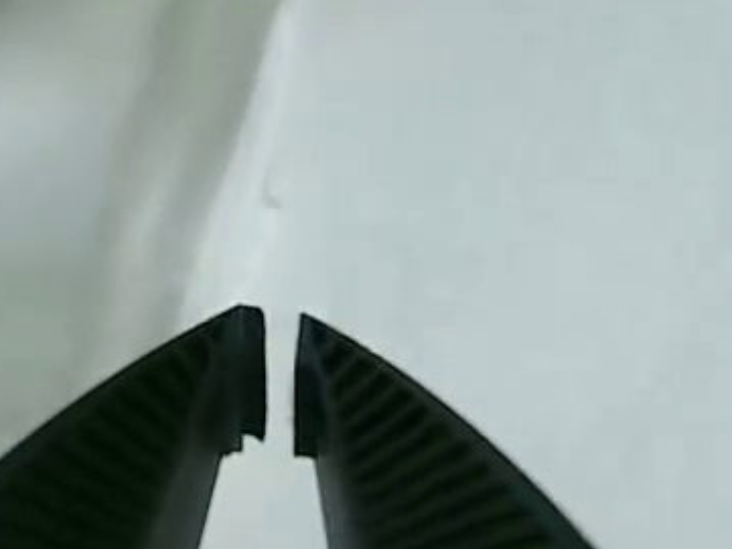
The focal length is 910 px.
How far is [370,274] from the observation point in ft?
0.641

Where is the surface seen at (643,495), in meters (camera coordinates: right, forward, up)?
(0.064, 0.221, -0.051)

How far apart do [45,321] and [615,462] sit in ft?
0.432

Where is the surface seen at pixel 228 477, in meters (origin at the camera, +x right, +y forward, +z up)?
(-0.031, 0.209, -0.046)

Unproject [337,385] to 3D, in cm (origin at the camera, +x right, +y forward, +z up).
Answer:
(-0.4, 11.9, -1.4)

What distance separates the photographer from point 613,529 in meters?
0.224

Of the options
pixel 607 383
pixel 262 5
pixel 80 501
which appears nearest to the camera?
pixel 80 501

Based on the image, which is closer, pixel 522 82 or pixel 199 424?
pixel 199 424

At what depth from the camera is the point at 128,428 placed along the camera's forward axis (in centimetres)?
10.4

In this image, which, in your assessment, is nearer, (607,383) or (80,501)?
(80,501)

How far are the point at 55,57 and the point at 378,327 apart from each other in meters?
0.087

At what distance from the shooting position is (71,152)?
0.179m

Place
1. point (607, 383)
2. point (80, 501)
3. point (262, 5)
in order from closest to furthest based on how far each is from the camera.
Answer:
point (80, 501) < point (262, 5) < point (607, 383)

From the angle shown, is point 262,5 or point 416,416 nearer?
point 416,416

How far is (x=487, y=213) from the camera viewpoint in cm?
19.3

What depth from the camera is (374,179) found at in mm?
188

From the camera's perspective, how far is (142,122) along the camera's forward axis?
0.586 feet

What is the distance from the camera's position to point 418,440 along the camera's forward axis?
0.107 metres

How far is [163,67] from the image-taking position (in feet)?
0.576

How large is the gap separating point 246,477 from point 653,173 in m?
0.111

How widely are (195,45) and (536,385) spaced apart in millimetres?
105

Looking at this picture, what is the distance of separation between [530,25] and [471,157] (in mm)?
29

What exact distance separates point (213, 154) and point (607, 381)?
10.1cm
